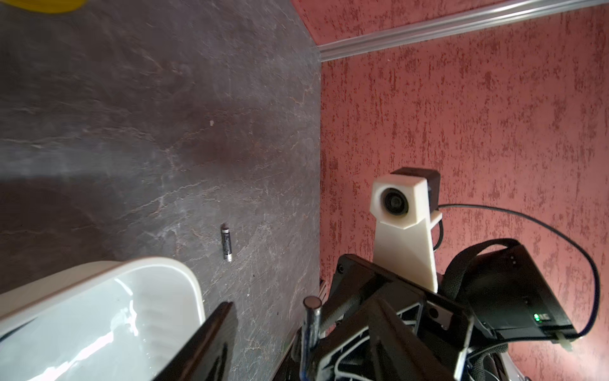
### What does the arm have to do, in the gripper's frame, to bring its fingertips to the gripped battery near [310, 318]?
4 mm right, then 10 mm down, then 3 mm forward.

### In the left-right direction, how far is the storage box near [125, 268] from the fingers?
100 mm left.

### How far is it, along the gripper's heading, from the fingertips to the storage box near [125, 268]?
Around 26 mm.

